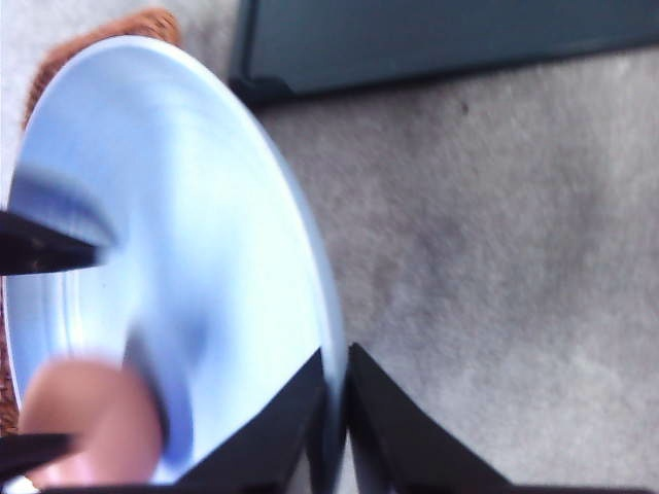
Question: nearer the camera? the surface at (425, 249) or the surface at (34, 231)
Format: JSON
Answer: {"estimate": "surface at (34, 231)"}

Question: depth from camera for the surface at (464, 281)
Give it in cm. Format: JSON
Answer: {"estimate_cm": 20.0}

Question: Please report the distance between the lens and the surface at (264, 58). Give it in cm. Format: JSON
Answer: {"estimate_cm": 29.4}

